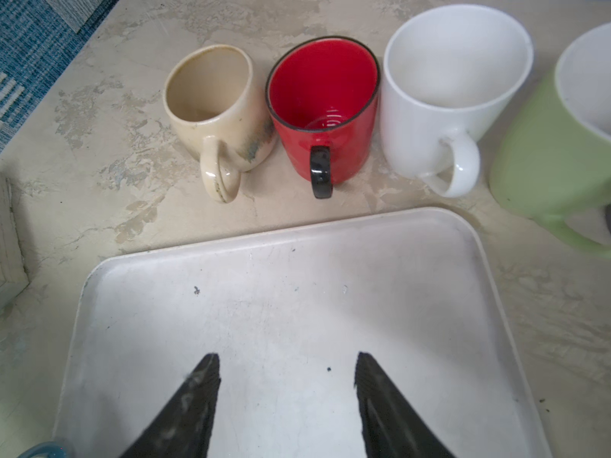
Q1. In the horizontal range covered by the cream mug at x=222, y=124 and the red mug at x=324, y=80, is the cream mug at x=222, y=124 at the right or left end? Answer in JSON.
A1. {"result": "left"}

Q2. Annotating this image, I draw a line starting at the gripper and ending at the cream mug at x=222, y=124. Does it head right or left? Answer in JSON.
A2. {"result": "left"}

